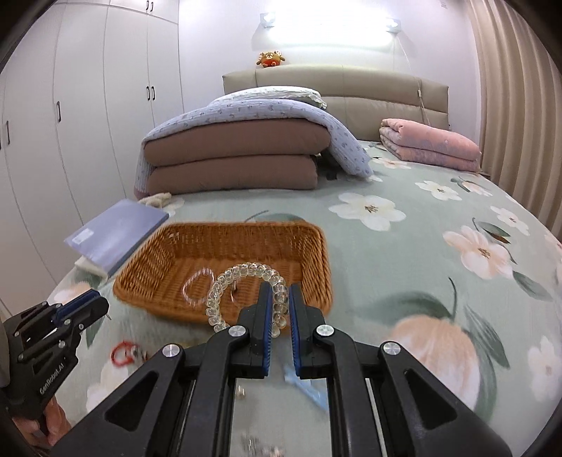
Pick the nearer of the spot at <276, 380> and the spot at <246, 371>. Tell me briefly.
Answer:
The spot at <246, 371> is in front.
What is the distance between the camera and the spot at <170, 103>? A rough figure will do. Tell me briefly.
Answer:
About 150 cm.
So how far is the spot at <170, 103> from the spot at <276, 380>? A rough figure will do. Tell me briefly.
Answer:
Roughly 211 cm.
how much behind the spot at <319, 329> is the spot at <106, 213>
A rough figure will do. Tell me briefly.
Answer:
38 cm, approximately.
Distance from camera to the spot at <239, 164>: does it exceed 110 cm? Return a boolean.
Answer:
False
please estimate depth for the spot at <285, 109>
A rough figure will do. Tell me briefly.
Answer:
Estimated at 55 cm.
